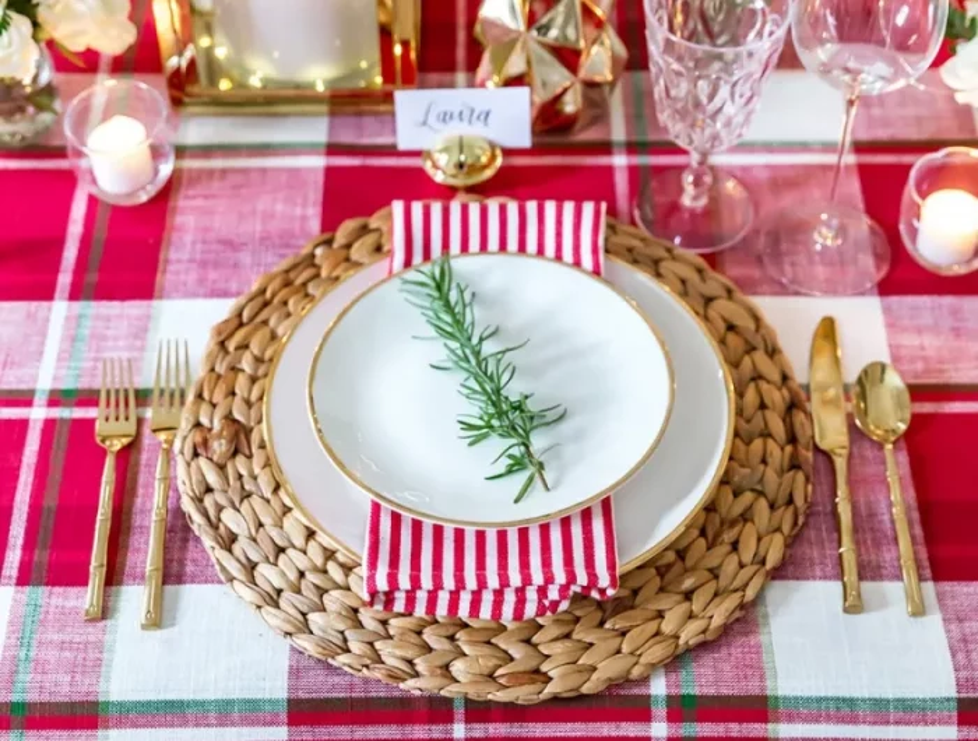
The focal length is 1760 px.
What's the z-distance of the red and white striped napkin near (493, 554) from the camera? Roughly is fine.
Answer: 976 millimetres
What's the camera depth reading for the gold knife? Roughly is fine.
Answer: 1072 millimetres
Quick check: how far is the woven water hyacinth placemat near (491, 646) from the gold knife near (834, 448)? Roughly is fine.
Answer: 250 millimetres
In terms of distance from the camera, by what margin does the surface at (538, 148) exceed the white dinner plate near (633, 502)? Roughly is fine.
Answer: 262 millimetres
